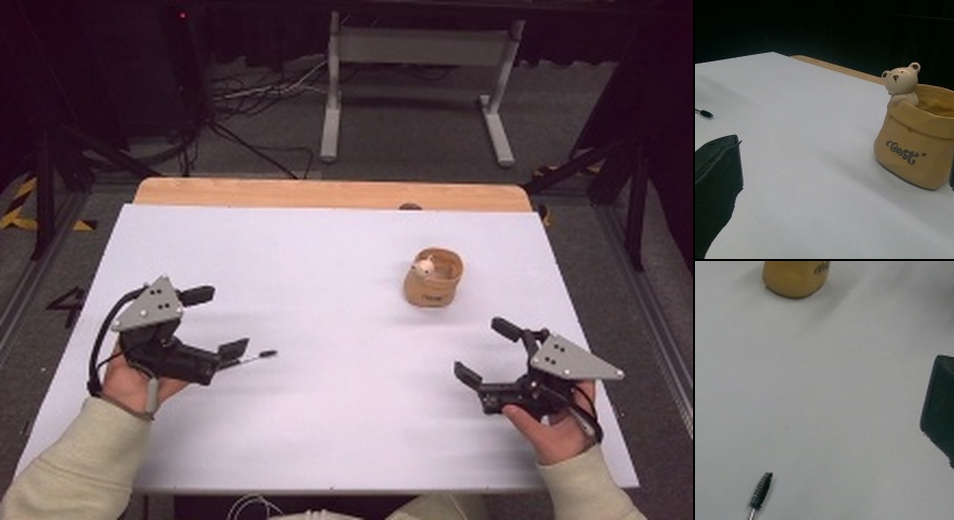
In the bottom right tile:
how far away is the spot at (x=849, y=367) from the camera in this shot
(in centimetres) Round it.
32 cm
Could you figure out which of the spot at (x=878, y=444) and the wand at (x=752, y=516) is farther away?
The spot at (x=878, y=444)
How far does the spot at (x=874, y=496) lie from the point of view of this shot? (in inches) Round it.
9 in
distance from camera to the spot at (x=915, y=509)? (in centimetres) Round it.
23 cm
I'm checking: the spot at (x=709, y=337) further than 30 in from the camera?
No
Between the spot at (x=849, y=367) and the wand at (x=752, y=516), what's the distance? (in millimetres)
169 mm
